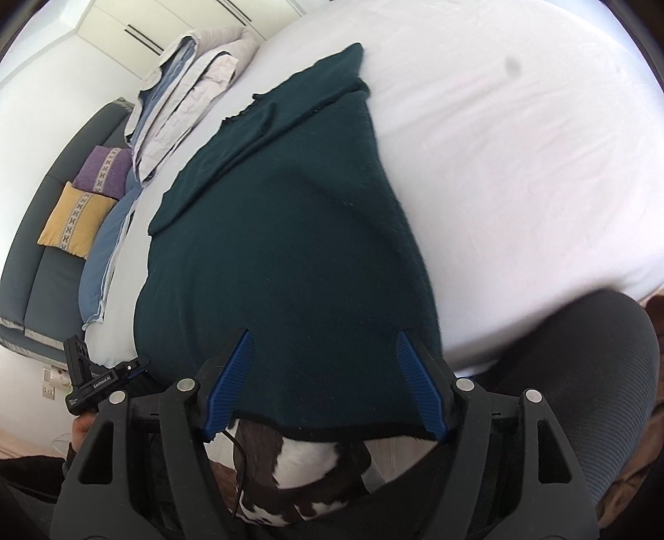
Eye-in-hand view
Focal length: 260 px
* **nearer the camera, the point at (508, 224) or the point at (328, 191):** The point at (508, 224).
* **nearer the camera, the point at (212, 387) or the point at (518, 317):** The point at (212, 387).
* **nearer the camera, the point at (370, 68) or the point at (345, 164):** The point at (345, 164).
